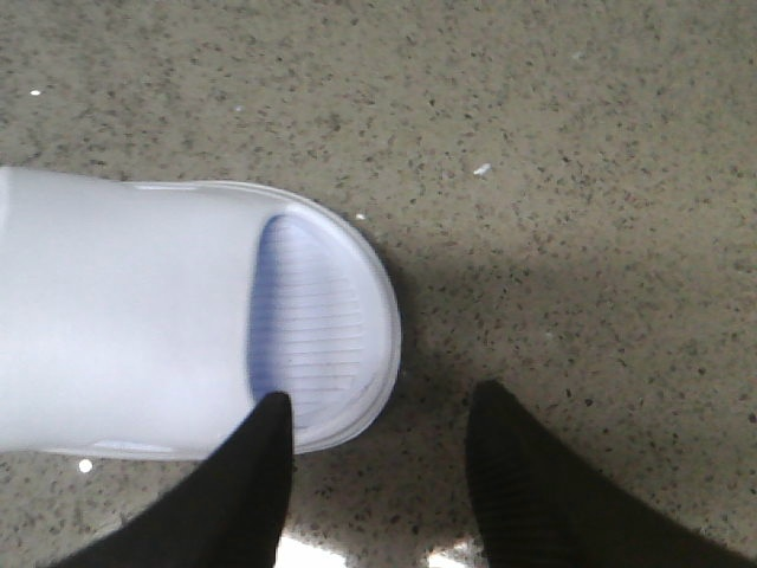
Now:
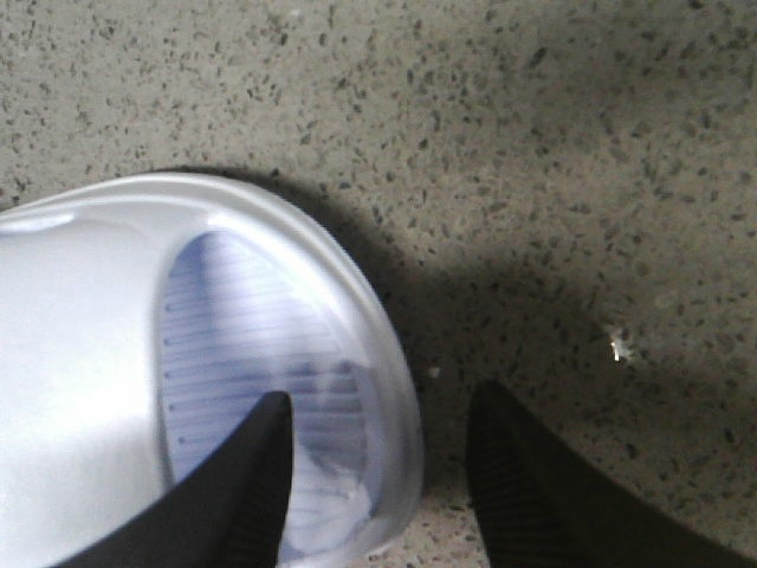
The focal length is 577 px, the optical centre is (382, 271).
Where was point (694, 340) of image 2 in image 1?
[554, 334]
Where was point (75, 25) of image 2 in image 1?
[197, 89]
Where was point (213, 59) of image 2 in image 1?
[289, 129]
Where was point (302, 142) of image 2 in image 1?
[337, 186]
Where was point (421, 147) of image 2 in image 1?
[411, 202]
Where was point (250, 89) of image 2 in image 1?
[309, 150]
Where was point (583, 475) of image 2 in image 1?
on the gripper
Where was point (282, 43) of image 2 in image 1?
[336, 129]
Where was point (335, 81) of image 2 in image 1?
[365, 156]
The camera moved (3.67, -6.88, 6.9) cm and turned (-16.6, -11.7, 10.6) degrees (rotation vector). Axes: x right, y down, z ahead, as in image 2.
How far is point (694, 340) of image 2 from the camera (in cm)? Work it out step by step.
Same point in image 1: (554, 334)
Lens distortion: small
Corrected for the turn = (554, 334) rotated by (16.6, 11.7, -10.6) degrees = (691, 115)
Disparity in y = 115 − 340 = -225 px
Pixels from centre = 115 − 271 = -156 px
Depth = (focal length × move down − pixels from centre × move ahead) ÷ disparity = (577 × (-6.88) − (-156) × 6.9) ÷ (-225) = (-3969.76 − (-1076.4)) ÷ (-225) = -2893.36 ÷ (-225) = 12.9 cm
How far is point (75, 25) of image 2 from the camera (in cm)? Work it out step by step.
Same point in image 1: (197, 89)
Lens distortion: small
Corrected for the turn = (197, 89) rotated by (16.6, 11.7, -10.6) degrees = (256, -71)
Disparity in x = 256 − 75 = 181 px
Pixels from centre = 256 − 382 = -126 px
Depth = (focal length × move right − pixels from centre × move ahead) ÷ disparity = (577 × 3.67 − (-126) × 6.9) ÷ 181 = (2117.59 − (-869.4)) ÷ 181 = 2986.99 ÷ 181 = 16.5 cm
